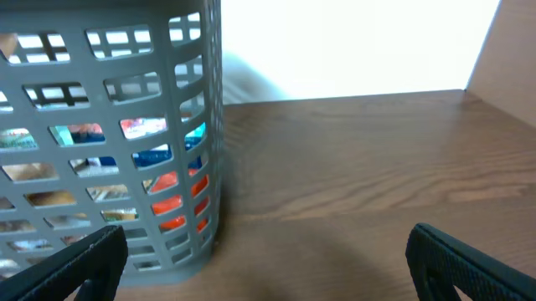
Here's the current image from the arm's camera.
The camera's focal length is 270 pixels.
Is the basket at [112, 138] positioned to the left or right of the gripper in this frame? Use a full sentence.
Relative to the gripper, the basket at [112, 138] is on the left.
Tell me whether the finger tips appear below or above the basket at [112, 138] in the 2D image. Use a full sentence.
In the 2D image, the finger tips are below the basket at [112, 138].
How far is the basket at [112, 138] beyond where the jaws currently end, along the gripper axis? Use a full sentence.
Looking down the gripper's axis, the fingertips are behind the basket at [112, 138] by 0.061 m.
